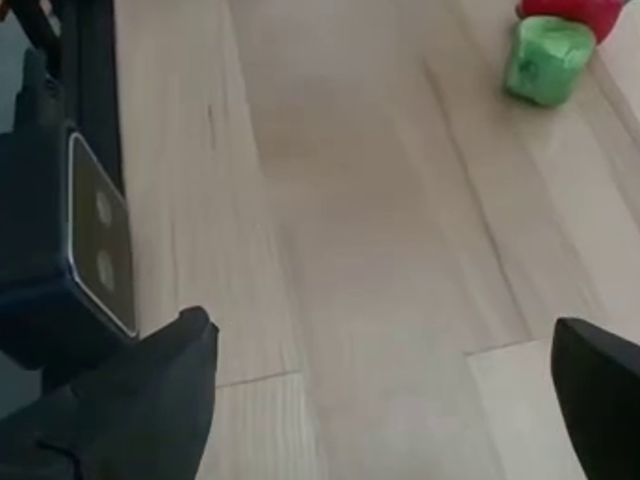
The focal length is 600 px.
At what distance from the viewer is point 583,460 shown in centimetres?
9.5

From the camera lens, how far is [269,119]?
0.213 m

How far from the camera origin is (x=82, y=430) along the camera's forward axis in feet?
0.207

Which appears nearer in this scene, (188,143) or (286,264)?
(286,264)

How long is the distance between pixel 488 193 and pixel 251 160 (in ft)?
0.264

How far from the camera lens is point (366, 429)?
0.161 meters

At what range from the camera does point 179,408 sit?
0.084 meters

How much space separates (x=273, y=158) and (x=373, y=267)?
52mm

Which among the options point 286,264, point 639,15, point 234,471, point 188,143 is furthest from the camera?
point 639,15

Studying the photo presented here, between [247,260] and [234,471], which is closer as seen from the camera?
[234,471]

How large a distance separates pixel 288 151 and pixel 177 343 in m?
0.127

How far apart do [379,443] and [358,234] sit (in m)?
0.064

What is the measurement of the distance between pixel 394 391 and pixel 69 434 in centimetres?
11.6

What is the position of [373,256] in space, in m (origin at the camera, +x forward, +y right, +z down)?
(0.187, 0.017, 0.005)

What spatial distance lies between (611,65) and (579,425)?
0.182m

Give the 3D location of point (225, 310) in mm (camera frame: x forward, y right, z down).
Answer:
(177, -28, 21)

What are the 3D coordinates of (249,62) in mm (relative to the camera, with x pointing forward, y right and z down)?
(227, -26, -67)

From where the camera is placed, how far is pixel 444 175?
0.203 meters

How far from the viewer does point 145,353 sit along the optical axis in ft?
0.279

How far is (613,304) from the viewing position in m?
0.180

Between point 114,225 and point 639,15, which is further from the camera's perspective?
point 639,15

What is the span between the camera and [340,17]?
0.241 metres

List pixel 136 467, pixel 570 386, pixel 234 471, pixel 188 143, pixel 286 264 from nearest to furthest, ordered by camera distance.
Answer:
pixel 136 467, pixel 570 386, pixel 234 471, pixel 286 264, pixel 188 143
